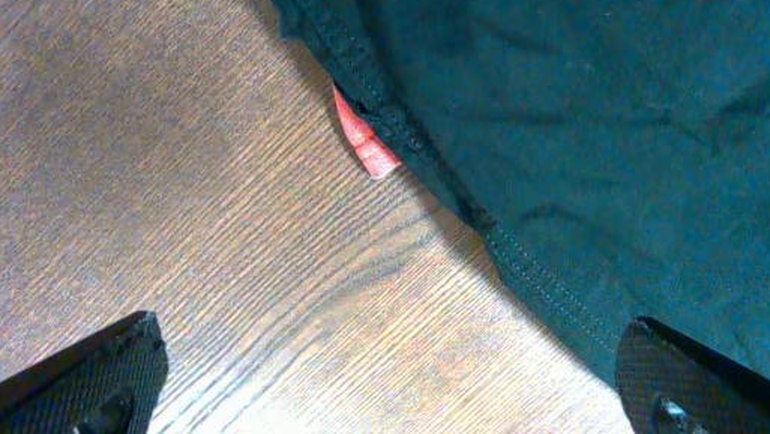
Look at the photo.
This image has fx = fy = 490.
Q1. In the gripper frame, how far must I translate up or down so I'm aligned with the black garment at (596, 50)? A rough figure will do.
A1. 3 cm up in the wrist view.

Q2. how far forward must the claw go to be level with the black garment at (596, 50)
A rough figure will do.
A2. Approximately 13 cm.

Q3. From the wrist camera, does the black garment at (596, 50) show up left or right of the gripper?
A3. My answer: right.

